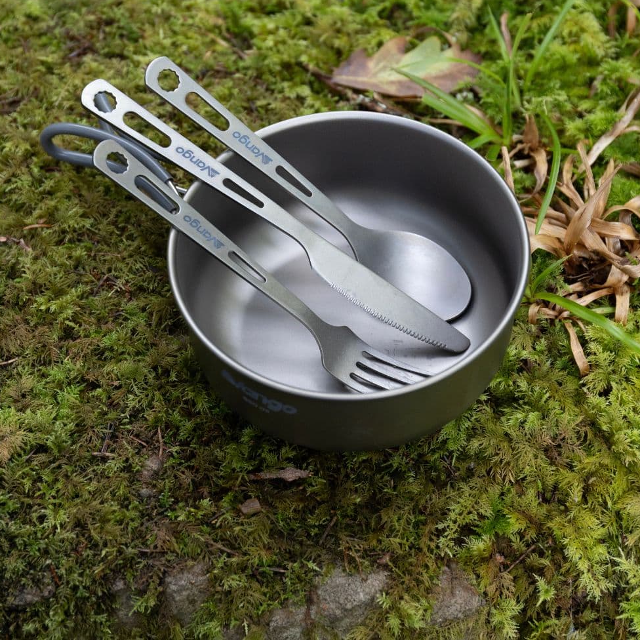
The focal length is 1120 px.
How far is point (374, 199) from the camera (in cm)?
47.0
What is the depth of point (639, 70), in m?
0.517
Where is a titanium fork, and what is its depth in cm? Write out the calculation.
Pixel: (220, 246)
Edges: (96, 148), (395, 387)
Span in the image = sqrt((395 - 96)^2 + (387 - 148)^2) = 383 px
Physical span ≈ 13.8 cm
Depth = focal length * physical span / span in the image = 1120 * 13.8 / 383 = 40.4 cm
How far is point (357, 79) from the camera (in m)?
0.523
